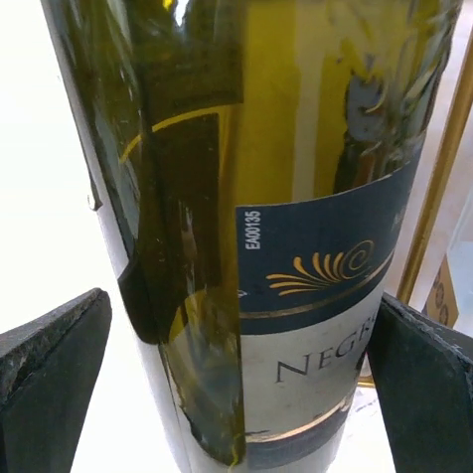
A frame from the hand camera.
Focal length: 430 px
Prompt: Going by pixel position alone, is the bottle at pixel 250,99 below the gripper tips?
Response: No.

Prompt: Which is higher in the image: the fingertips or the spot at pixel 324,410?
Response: The fingertips.

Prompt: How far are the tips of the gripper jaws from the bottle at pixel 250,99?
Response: 9.8 centimetres.

